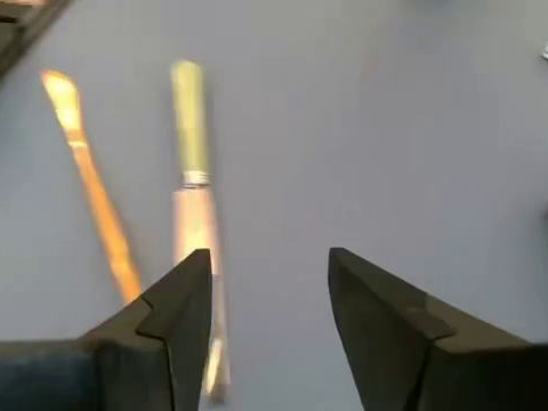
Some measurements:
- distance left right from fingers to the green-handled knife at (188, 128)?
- Probably 0.039 m left.
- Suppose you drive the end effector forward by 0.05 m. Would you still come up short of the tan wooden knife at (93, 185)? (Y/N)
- Y.
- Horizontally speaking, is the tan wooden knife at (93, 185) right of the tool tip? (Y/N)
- N.
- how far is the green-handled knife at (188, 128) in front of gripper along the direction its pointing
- Estimated 0.151 m.
